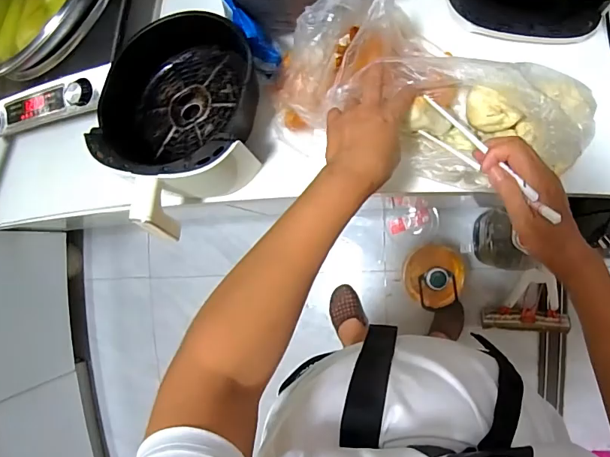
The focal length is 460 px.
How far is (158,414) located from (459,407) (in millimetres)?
232

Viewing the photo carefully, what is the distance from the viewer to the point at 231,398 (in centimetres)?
32.4

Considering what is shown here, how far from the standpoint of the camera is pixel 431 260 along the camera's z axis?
112.6cm

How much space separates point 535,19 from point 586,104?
0.155 metres

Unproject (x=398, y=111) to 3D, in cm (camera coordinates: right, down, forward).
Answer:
(9.5, -12.6, 47.7)

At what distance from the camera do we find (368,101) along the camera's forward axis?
479mm

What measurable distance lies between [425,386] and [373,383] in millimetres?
43

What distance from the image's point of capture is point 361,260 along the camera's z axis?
4.490ft

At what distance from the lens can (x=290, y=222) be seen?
40.0cm

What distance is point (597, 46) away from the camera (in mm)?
546

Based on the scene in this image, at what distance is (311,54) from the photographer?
1.706ft

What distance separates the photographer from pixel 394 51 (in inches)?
20.85

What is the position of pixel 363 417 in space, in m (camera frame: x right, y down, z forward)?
(0.041, 0.146, 0.335)

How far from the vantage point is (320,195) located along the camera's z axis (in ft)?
1.347

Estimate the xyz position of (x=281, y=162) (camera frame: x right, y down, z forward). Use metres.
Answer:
(-0.034, -0.089, 0.629)
